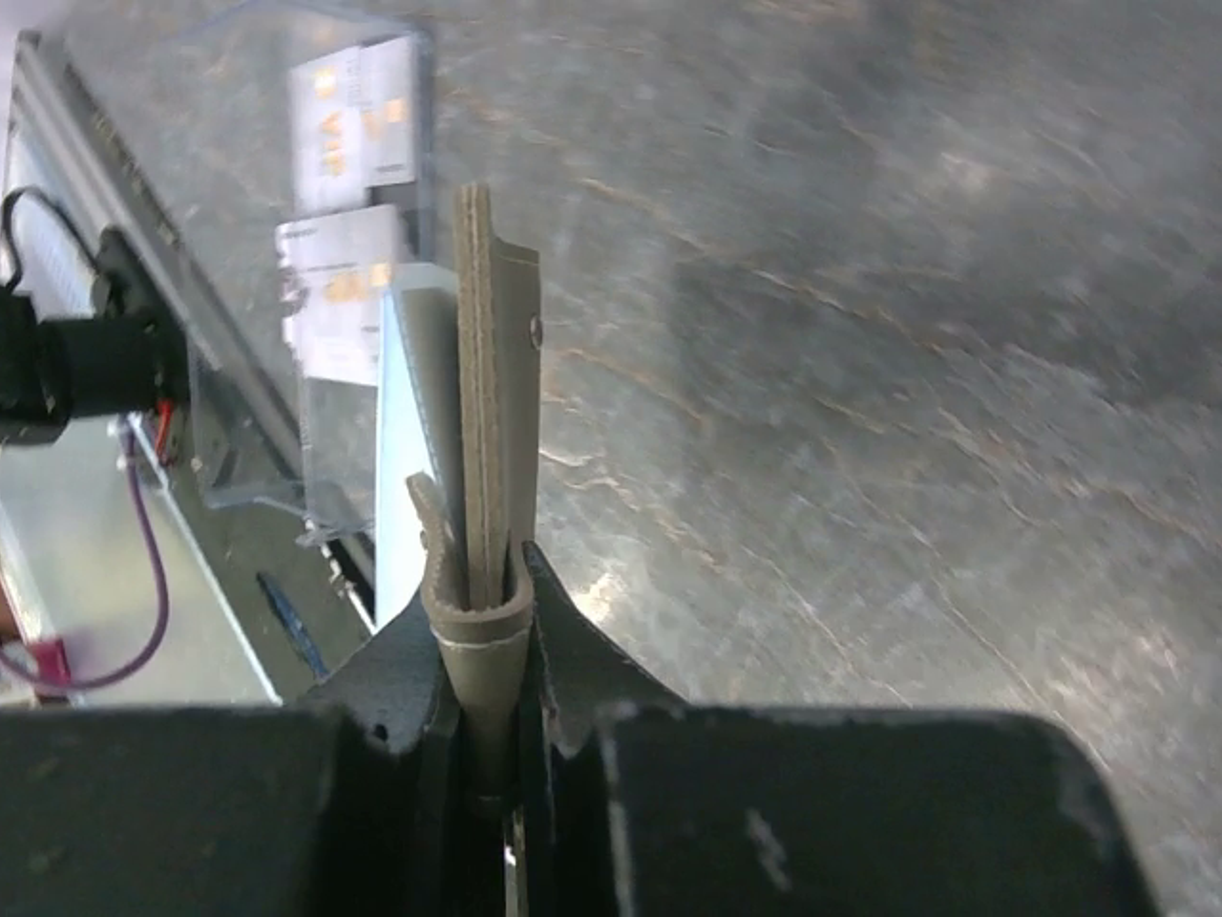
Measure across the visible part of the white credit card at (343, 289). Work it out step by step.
True size: about 7.3 cm
Edges: (337, 214), (351, 382)
Apparent size = sqrt((351 - 337)^2 + (382 - 214)^2) = 169 px
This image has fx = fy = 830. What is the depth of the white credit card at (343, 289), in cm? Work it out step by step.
Depth = focal length * true size / apparent size = 830 * 7.3 / 169 = 35.9 cm
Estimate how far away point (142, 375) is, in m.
0.491
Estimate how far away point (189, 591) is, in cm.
55.2
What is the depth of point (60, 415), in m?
0.455
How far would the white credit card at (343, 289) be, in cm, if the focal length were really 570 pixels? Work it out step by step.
Depth = focal length * true size / apparent size = 570 * 7.3 / 169 = 24.6 cm
